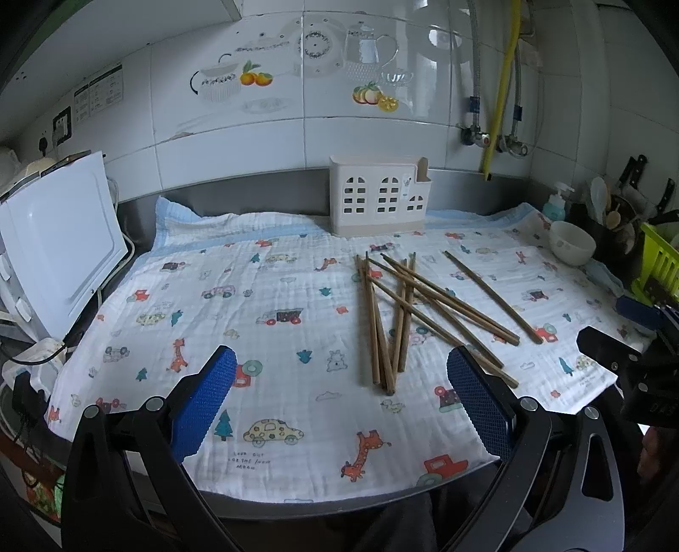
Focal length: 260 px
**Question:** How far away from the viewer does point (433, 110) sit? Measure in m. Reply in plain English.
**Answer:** From the lens, point (433, 110) is about 0.478 metres away.

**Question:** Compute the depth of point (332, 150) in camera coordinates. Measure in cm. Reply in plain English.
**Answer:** The camera sees point (332, 150) at a depth of 50.1 centimetres.

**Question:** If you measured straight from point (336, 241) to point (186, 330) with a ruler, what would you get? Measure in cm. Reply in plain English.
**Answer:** Measured in 3D, the distance from point (336, 241) to point (186, 330) is 29.4 centimetres.

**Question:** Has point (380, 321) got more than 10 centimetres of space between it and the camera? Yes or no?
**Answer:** yes

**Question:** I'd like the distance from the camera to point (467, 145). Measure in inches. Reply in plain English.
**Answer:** Point (467, 145) lies at roughly 20.7 inches from the camera.

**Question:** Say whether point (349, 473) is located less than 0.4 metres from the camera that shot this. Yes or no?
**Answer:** yes

